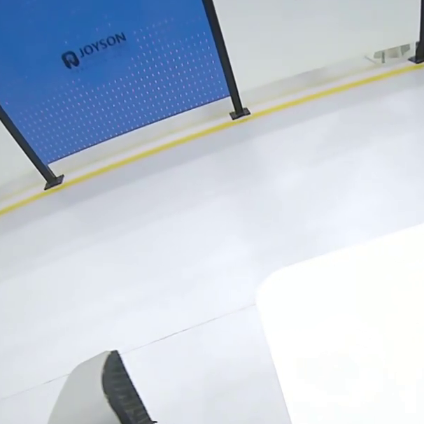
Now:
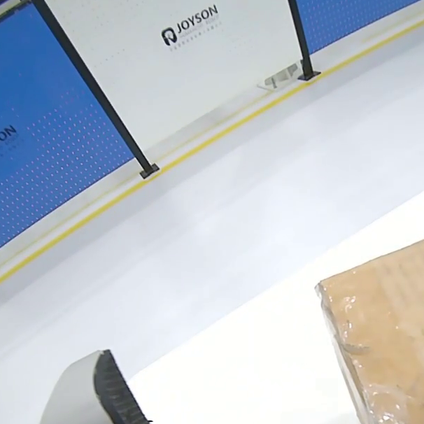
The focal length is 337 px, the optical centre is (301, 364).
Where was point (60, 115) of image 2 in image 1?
[171, 34]
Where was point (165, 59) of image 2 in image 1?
[289, 8]
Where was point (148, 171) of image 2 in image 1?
[239, 113]
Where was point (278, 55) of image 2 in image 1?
[394, 30]
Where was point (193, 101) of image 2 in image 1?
[301, 55]
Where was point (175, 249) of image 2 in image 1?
[252, 194]
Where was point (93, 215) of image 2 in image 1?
[175, 143]
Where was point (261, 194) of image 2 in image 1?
[348, 162]
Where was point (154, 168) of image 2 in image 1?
[245, 112]
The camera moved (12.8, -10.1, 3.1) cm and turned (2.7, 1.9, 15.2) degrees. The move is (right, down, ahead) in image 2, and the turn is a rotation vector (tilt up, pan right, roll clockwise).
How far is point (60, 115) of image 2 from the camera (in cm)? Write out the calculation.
Match in image 1: (171, 34)
Lens distortion: too large to triangulate
Estimated depth ≈ 189.3 cm
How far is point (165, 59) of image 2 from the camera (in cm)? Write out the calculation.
Match in image 1: (289, 8)
Lens distortion: too large to triangulate
Estimated depth ≈ 198.1 cm
